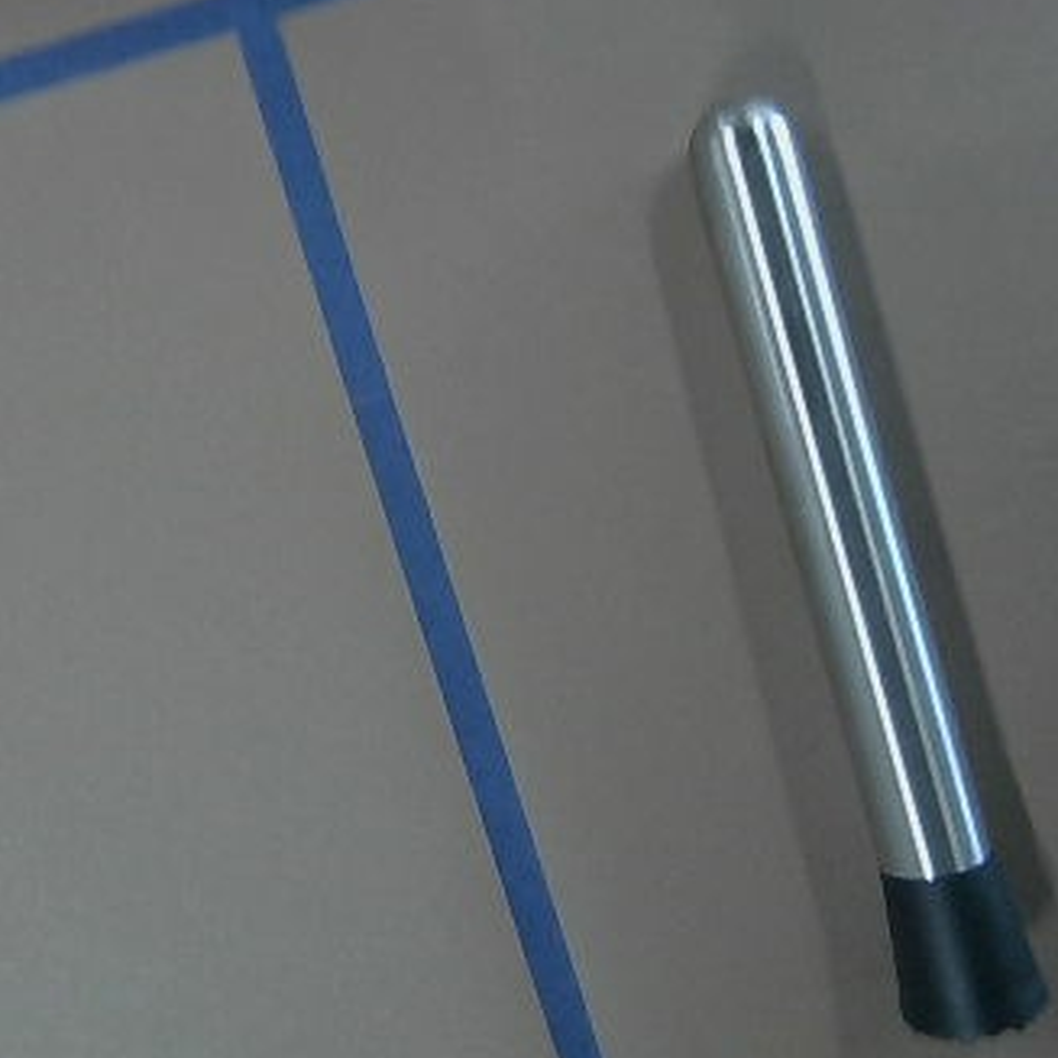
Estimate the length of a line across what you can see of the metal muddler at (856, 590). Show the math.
True size: about 21.8 cm
Endpoints: (718, 108), (984, 1035)
Size in pixels = sqrt((984 - 718)^2 + (1035 - 108)^2) = 964 px
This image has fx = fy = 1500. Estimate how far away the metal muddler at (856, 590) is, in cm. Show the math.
Distance from the camera = focal length * true size / size in pixels = 1500 * 21.8 / 964 = 33.9 cm
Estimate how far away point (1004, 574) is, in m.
0.357
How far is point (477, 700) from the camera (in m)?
0.354
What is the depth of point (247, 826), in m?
0.354
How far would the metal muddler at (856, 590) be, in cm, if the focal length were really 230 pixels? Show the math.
Distance from the camera = focal length * true size / size in pixels = 230 * 21.8 / 964 = 5.2 cm
